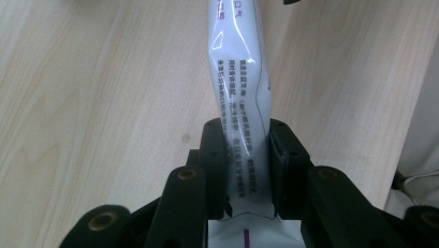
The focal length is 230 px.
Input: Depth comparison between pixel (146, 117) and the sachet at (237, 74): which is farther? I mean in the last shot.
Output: pixel (146, 117)
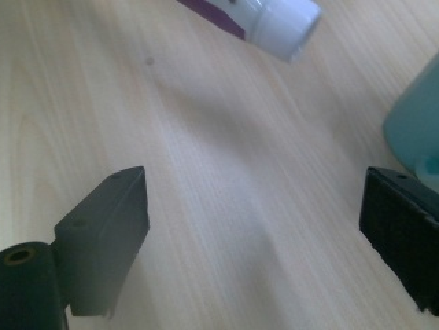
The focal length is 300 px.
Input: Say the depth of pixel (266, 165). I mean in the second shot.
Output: 0.179 metres
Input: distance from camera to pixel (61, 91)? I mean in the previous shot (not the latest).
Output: 0.171 metres
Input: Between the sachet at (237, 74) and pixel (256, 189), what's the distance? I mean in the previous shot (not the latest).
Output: 0.042 metres
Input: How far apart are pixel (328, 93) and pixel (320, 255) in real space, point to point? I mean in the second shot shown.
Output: 0.110 metres
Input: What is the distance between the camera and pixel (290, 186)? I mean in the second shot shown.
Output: 0.176 metres
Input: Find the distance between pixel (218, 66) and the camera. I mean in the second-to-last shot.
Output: 0.076 metres
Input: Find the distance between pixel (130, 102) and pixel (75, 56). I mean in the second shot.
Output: 0.051 metres
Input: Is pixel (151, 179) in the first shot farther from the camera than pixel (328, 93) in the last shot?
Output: no
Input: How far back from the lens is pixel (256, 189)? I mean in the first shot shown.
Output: 0.086 metres
